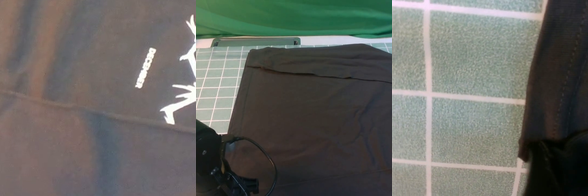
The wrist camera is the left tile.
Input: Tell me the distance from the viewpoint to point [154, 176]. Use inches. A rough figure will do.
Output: 12 inches
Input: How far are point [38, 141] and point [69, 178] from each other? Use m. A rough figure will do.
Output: 0.03 metres
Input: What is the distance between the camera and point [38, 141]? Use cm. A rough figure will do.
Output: 32 centimetres
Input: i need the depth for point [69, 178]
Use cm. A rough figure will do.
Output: 31 centimetres
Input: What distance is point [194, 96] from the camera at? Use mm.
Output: 316 millimetres
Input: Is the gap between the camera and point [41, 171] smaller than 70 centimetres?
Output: Yes
